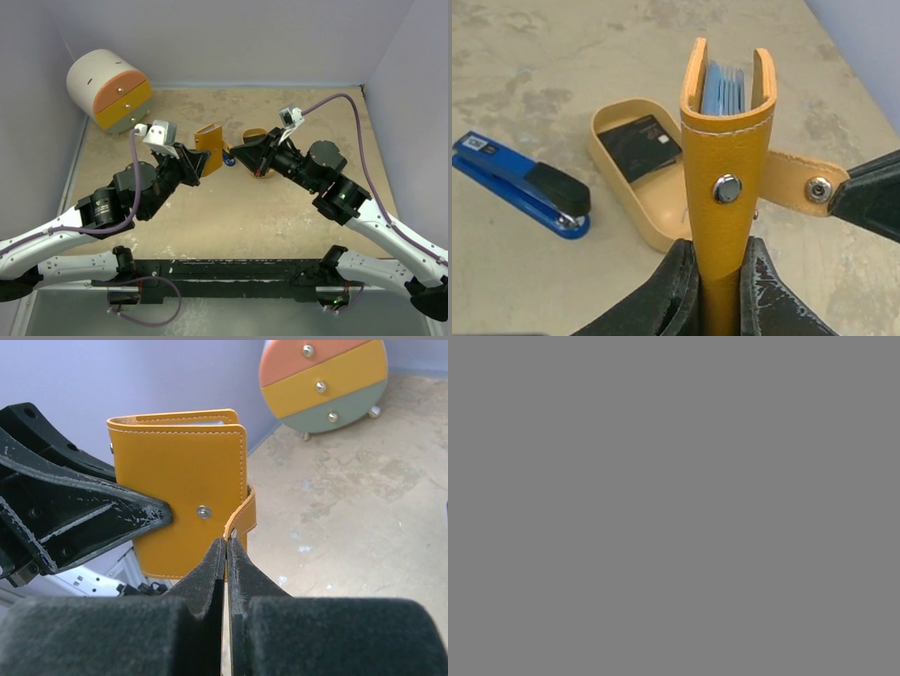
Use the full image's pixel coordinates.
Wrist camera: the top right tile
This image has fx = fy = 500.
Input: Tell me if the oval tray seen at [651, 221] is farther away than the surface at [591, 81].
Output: Nope
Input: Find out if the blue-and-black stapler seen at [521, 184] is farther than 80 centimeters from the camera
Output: Nope
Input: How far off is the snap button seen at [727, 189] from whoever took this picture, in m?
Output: 0.10 meters
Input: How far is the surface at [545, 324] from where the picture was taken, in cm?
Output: 48 centimeters
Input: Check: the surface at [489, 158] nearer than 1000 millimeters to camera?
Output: Yep
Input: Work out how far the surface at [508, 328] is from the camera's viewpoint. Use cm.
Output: 46 centimeters
